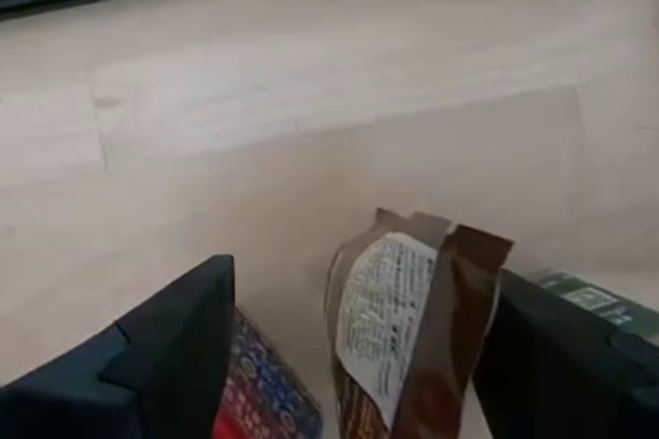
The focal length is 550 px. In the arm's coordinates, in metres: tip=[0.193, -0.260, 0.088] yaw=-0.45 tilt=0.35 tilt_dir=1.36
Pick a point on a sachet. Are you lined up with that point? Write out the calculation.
Sachet: pixel (409, 330)
Spot straight below the gripper: (342, 225)
Error right in the image ≈ 0.011 m
Error up in the image ≈ -0.009 m
Image right, in the arm's axes = (cos(yaw), sin(yaw)) = (cos(-0.45), sin(-0.45)) = (0.900, -0.435)
Image up, in the arm's axes = (-sin(yaw), cos(yaw)) = (0.435, 0.900)
Move = error right × image right + error up × image up = 0.011 × (0.900, -0.435) + (-0.009) × (0.435, 0.900) = (0.006, -0.013) m
New position = tip + move = (0.193, -0.260) + (0.006, -0.013) = (0.199, -0.273) m
Length of the move = √(0.006² + (-0.013)²) = 0.014 m
Lined up (within 0.02 m)? 0.014 < 0.02, so yes
